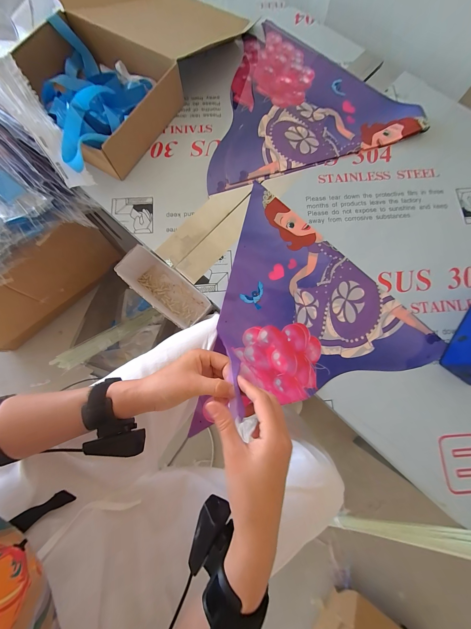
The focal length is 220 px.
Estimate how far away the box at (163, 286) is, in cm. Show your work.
Edge pixels: (125, 254), (202, 319)
True size ≈ 23.4 cm
Size in the image = √((202 − 125)² + (319 − 254)²) = 101 px
Depth = focal length × true size ÷ size in the image = 220 × 23.4 ÷ 101 = 51.0 cm
